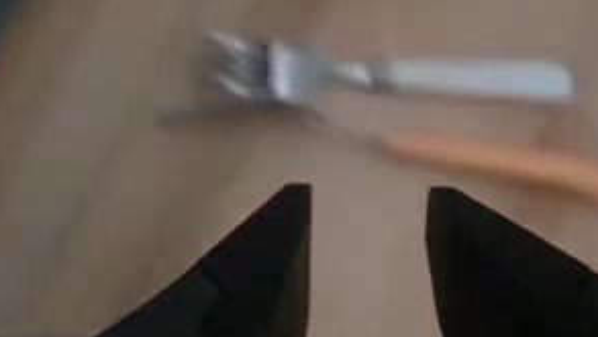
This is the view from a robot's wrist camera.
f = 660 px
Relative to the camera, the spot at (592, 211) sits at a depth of 28.6 cm.
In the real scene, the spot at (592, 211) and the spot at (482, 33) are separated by 9.2 cm, point to point.
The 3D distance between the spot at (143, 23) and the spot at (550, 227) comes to 19.1 cm.
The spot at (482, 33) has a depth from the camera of 29.3 cm.
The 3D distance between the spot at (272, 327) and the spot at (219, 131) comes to 20.5 cm.
